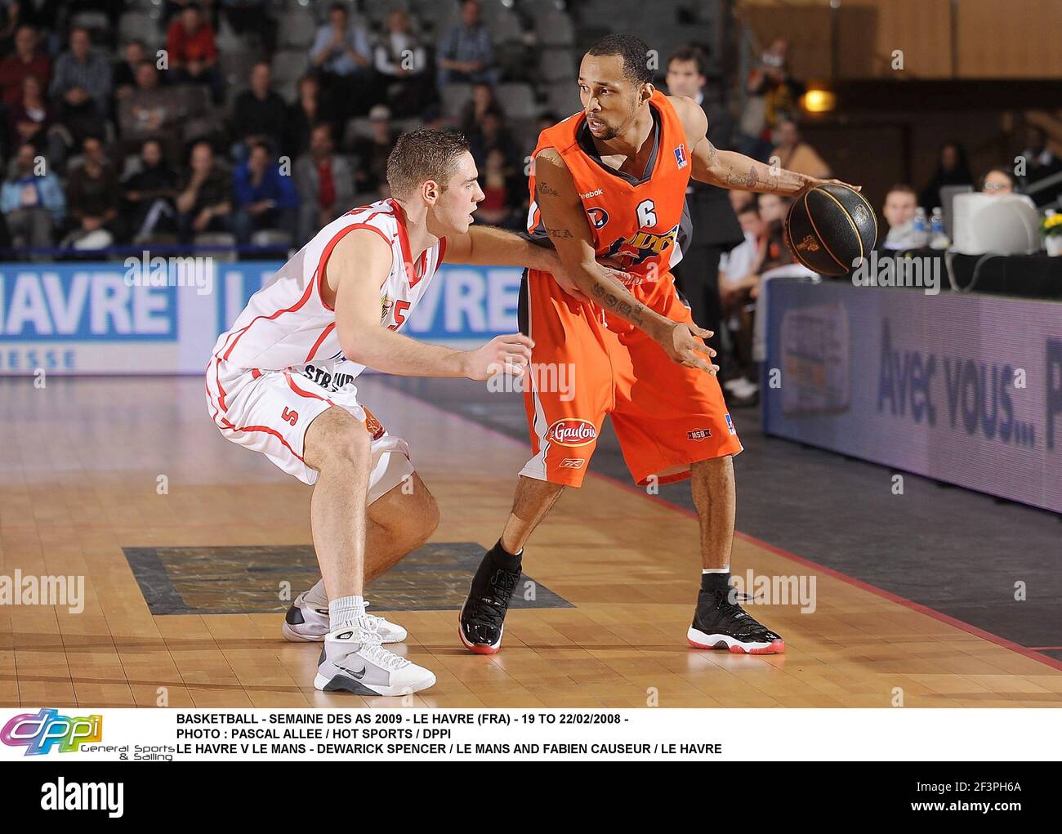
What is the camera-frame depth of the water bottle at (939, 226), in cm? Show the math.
Edges: (939, 207), (939, 249)
Physical span parallel to the image plane ≈ 26.2 cm
Apparent span = 249 − 207 = 42 px
Focal length ≈ 1610 px
Depth = focal length × physical span / apparent span = 1610 × 26.2 / 42 = 1004.3 cm
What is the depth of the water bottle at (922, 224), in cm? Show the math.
Edges: (918, 206), (924, 247)
Physical span parallel to the image plane ≈ 25.4 cm
Apparent span = √((924 − 918)² + (247 − 206)²) = 41 px
Depth = focal length × physical span / apparent span = 1610 × 25.4 / 41 = 997.4 cm
